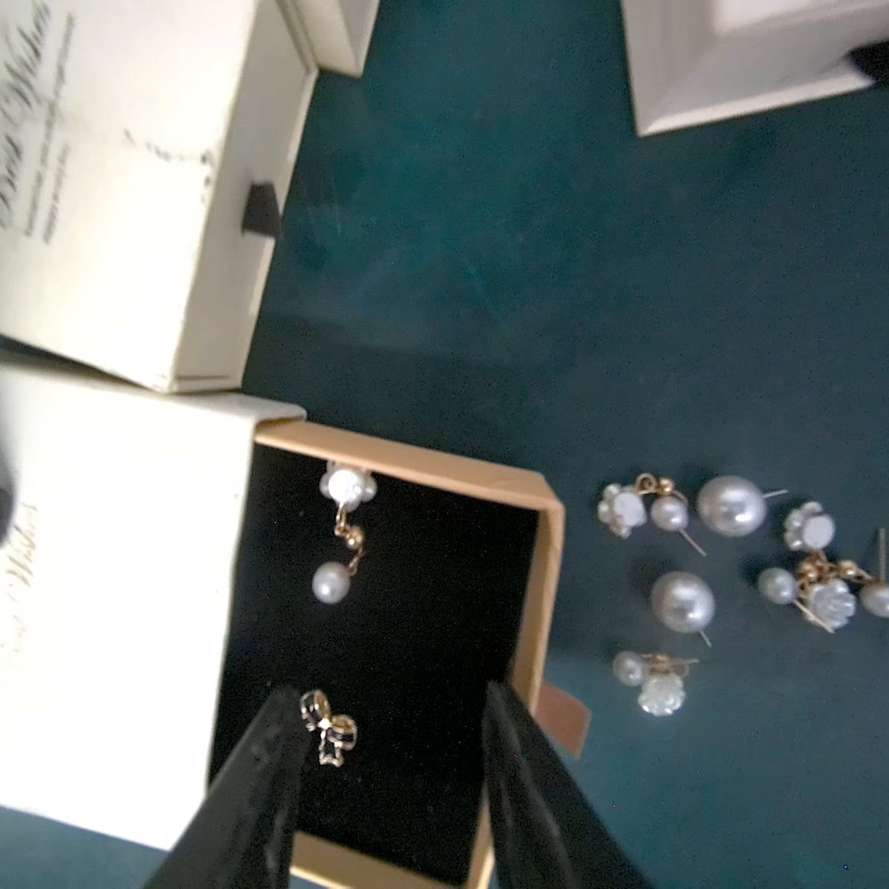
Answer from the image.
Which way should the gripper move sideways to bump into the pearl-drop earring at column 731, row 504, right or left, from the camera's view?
right

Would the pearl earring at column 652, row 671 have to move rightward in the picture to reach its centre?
no

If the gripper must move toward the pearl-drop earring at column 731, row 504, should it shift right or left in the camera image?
right

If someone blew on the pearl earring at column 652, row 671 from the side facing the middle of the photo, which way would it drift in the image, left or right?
right

